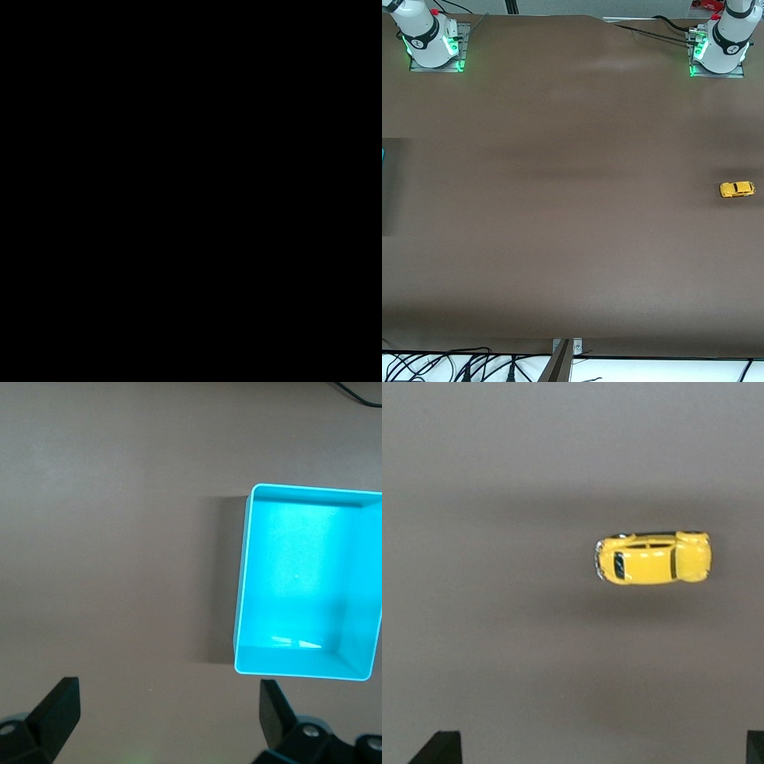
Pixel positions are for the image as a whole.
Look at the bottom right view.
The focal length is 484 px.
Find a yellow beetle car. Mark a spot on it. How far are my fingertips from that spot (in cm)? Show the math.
Where the fingertips would meet: pixel (605, 738), depth ≈ 16.4 cm
Yellow beetle car: pixel (654, 559), depth ≈ 43.6 cm
Ahead = object depth − fingertip depth = 43.6 − 16.4 = 27.2 cm
Right of the fingertips ≈ 2.6 cm
Down from the fingertips ≈ -6.0 cm
Straight-line distance = √(ahead² + right² + down²) = √(27.2² + 2.6² + (-6.0)²) = 28.0 cm
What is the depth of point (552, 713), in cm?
52.4
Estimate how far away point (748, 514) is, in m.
0.46
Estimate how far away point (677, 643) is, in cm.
49.9
